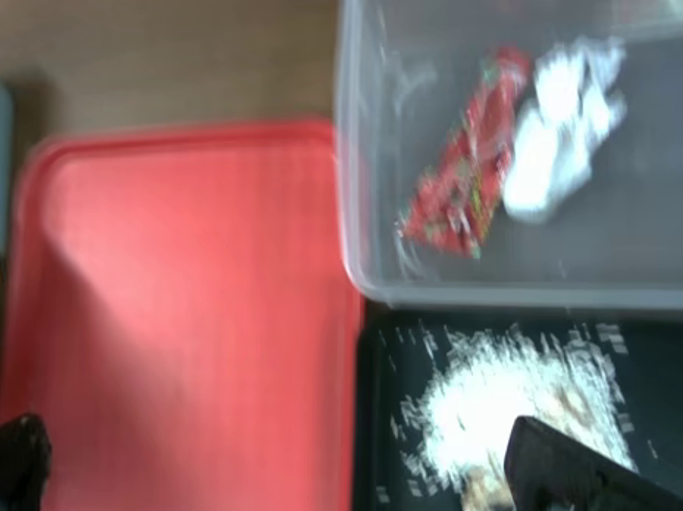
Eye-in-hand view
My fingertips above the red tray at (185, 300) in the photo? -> No.
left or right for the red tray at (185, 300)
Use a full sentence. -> To reach the red tray at (185, 300), the hand has to go left.
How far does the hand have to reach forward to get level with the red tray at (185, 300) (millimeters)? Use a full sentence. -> Looking down the gripper's axis, the fingertips are behind the red tray at (185, 300) by 253 mm.
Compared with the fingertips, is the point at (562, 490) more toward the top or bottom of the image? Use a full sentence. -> The point at (562, 490) is closer to the bottom edge than the fingertips.
